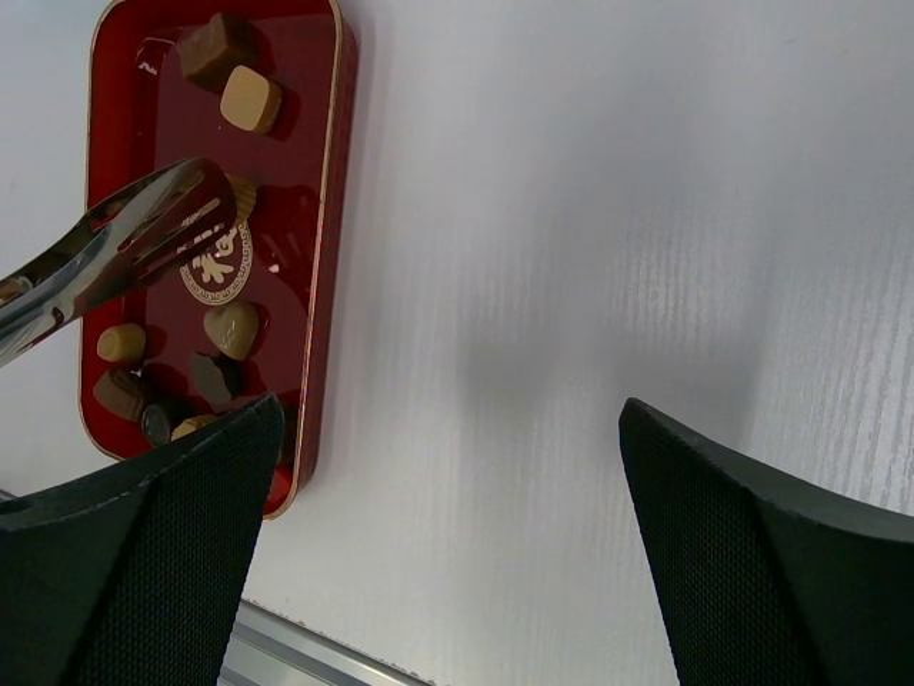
> Suppose another picture is butted against this photo's right edge. Is the cream heart nearer that shared border than the opposite edge?
no
> From the wrist camera's view, on which side of the gripper, right or left, could another object sit while sharing the cream heart's side?
left
> Suppose a toy car drives from the red tray seen at column 150, row 120 straight to the photo's right side. Does it have to cross the middle of the photo?
yes
